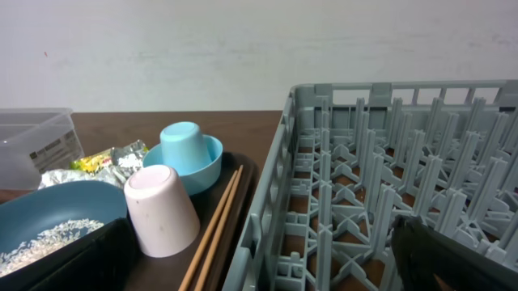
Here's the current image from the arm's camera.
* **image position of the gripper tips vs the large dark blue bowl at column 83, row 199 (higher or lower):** lower
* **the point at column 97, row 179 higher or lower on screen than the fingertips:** higher
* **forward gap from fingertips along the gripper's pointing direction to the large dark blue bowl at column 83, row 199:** 20.7cm
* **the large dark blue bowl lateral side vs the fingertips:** left
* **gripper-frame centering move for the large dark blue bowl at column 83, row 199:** 22.8cm left; 13.6cm down
